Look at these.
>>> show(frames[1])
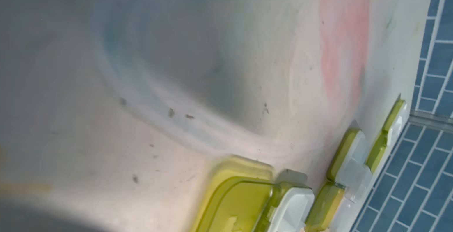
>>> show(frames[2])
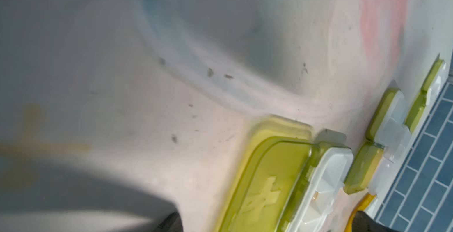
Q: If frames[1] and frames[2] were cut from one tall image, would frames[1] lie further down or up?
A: up
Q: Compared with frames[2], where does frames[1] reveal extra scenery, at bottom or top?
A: top
